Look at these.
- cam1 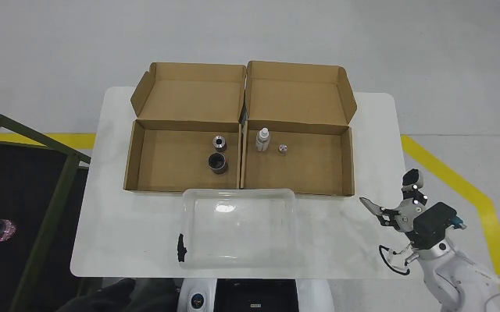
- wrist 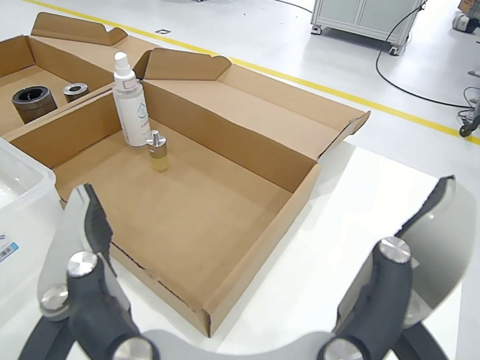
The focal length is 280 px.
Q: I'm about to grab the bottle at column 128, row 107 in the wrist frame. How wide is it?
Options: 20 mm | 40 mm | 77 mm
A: 40 mm
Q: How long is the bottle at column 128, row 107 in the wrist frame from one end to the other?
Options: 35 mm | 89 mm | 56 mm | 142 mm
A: 142 mm
